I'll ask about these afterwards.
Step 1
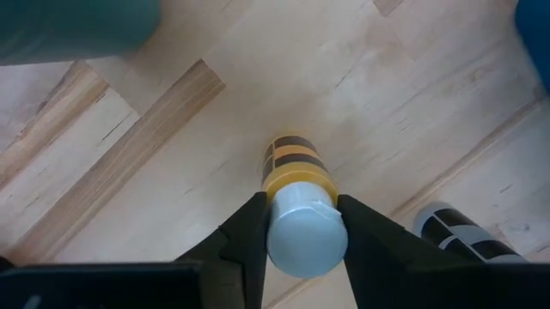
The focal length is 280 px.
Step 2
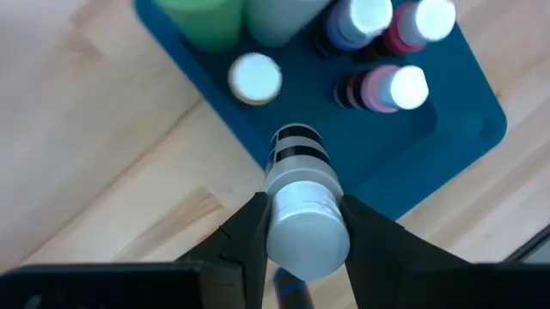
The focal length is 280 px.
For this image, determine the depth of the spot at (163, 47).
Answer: 18.8 centimetres
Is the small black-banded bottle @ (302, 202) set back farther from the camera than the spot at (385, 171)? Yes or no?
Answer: No
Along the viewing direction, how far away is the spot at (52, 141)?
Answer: 24.9 centimetres
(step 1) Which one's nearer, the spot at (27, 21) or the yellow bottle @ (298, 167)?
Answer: The spot at (27, 21)
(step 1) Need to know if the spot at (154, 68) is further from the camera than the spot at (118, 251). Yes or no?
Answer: No
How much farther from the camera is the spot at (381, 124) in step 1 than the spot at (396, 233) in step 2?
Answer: 10.9 centimetres
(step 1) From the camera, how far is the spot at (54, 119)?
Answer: 17.9 centimetres
